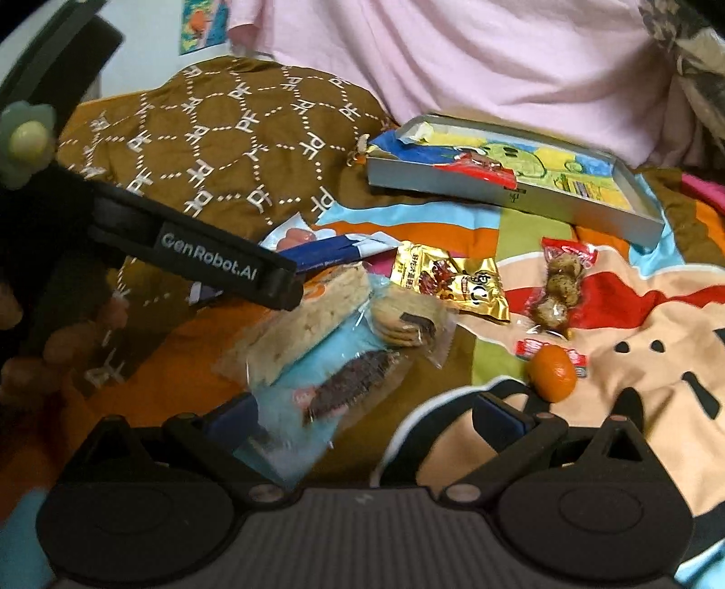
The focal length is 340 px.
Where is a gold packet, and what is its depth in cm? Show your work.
Pixel: (469, 283)
Opposite edges: (395, 261), (504, 292)
Span in the image = sqrt((504 - 395)^2 + (292 - 261)^2) = 113 px
Physical span ≈ 9.8 cm
Distance from the camera = focal length * physical span / span in the image = 340 * 9.8 / 113 = 29.5 cm
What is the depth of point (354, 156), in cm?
42.3
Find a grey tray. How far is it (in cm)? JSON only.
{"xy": [640, 225], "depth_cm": 25.9}
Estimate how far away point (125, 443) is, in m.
0.063
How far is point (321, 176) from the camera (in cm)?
36.9
